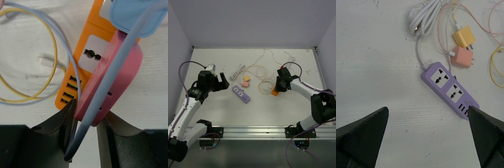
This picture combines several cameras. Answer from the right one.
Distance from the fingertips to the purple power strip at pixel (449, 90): 161 millimetres.
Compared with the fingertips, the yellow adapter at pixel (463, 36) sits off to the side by 75 millimetres to the right.
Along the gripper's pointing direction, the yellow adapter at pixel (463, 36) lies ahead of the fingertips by 217 millimetres.
